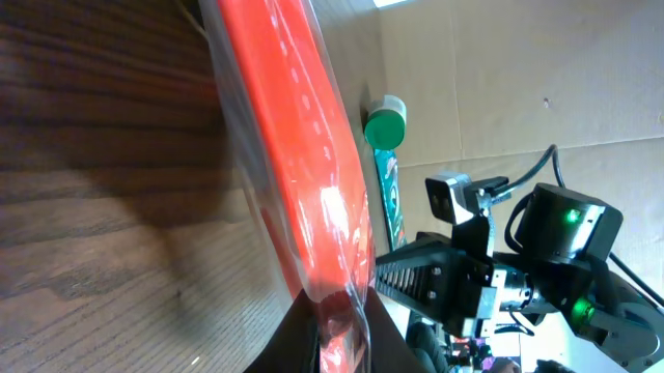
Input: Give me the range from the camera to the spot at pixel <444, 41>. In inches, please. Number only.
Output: 30.9
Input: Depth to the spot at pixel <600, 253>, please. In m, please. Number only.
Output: 0.274
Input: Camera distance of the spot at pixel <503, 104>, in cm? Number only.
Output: 76.7
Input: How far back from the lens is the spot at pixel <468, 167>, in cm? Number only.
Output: 81.3
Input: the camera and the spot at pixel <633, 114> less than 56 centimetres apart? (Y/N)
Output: N
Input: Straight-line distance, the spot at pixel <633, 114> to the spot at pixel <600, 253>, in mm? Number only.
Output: 618
